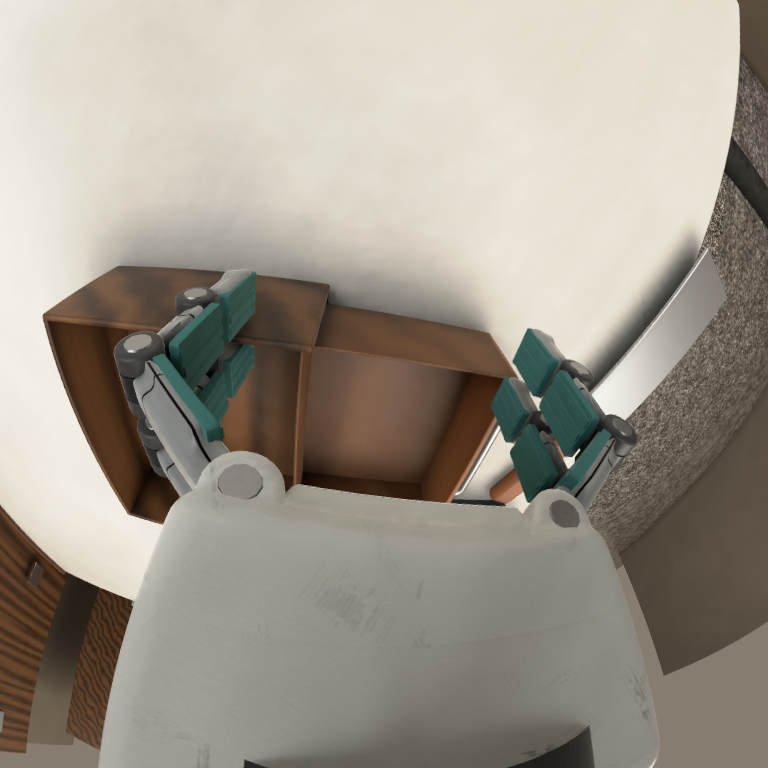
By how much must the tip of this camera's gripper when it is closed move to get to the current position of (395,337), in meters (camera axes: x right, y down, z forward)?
(0.005, -0.008, 0.034)

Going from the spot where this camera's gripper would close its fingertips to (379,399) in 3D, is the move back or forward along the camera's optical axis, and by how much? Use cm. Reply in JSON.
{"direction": "forward", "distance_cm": 9.8}

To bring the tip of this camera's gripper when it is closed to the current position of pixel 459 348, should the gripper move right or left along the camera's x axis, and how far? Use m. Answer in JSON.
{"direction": "right", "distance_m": 0.042}

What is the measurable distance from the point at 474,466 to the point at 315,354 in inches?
5.70

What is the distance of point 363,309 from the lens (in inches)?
8.04

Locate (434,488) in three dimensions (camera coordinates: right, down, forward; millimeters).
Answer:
(43, 88, 270)

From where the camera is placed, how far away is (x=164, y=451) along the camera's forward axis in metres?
0.085

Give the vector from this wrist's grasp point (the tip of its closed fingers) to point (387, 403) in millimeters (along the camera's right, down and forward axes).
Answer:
(1, 32, 101)

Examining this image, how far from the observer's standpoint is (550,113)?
0.135 metres

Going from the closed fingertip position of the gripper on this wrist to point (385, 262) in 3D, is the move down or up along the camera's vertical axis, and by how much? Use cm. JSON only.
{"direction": "up", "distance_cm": 5.5}

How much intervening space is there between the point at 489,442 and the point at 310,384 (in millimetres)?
135

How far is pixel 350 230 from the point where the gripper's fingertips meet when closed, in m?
0.080

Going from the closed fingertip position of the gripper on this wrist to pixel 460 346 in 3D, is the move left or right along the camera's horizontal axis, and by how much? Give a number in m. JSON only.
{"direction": "right", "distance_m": 0.043}

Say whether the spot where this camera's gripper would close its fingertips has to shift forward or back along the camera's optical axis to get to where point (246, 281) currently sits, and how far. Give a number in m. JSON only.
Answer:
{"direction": "back", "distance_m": 0.030}

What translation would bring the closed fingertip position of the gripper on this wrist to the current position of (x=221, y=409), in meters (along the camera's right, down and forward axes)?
(-0.064, 0.028, -0.030)

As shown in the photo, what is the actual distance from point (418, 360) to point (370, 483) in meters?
0.169

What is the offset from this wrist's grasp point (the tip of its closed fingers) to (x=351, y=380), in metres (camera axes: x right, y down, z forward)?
(-0.024, 0.015, 0.087)

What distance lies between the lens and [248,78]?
0.118m

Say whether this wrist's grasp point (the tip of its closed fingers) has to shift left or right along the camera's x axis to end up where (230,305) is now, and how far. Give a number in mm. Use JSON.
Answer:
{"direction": "left", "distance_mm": 55}

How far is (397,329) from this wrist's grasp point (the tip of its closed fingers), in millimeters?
45
